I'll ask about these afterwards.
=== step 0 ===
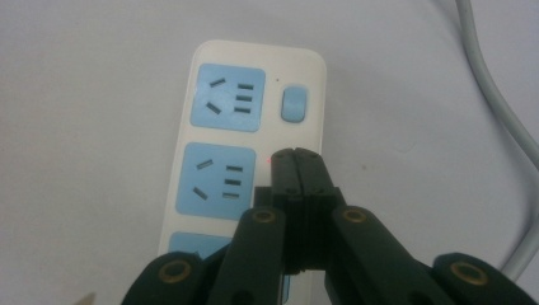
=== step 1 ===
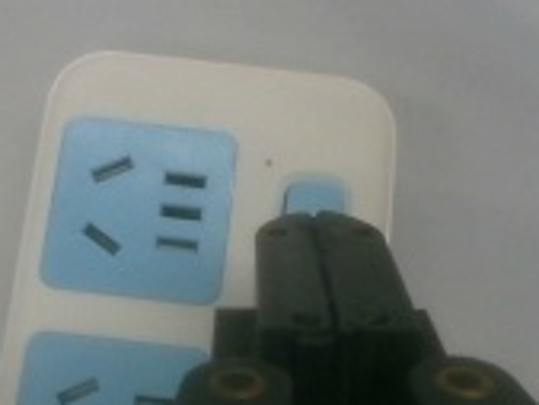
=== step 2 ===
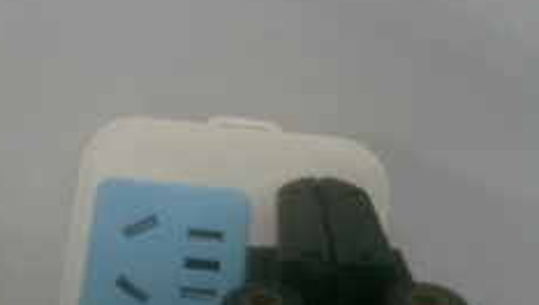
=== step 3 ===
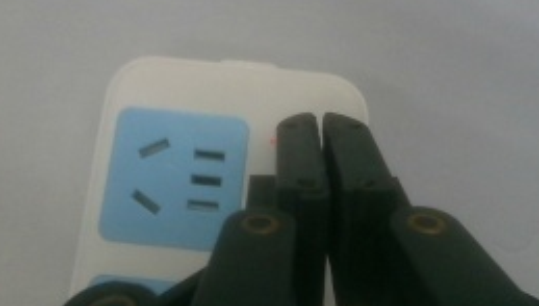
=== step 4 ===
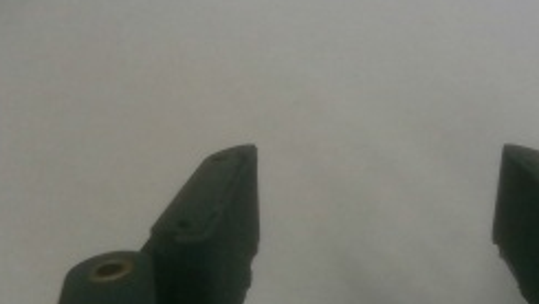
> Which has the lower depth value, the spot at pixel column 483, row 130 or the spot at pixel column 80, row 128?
The spot at pixel column 483, row 130.
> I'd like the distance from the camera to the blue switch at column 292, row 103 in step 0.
5.4 inches.
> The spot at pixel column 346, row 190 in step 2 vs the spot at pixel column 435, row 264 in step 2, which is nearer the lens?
The spot at pixel column 346, row 190 in step 2.
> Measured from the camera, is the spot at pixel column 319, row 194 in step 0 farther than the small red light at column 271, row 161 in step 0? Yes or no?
No.
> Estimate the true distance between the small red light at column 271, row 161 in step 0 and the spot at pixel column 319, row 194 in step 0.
1.1 inches.
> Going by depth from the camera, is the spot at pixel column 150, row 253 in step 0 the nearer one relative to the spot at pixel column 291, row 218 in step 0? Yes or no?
No.
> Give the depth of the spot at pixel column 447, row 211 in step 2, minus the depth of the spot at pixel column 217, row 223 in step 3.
1.2 inches.
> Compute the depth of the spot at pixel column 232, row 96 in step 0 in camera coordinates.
5.4 inches.
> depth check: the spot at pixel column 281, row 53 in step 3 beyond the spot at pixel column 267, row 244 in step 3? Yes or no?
Yes.
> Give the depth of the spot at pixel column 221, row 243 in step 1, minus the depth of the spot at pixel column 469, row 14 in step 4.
-3.4 inches.
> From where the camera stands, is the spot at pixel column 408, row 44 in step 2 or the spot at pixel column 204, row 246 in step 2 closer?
The spot at pixel column 204, row 246 in step 2.
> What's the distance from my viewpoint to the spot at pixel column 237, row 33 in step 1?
6.8 inches.
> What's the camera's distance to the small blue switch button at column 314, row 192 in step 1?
5.3 inches.
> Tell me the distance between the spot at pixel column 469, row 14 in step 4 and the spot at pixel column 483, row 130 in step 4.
2.8 inches.
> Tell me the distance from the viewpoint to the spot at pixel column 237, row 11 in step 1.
6.9 inches.
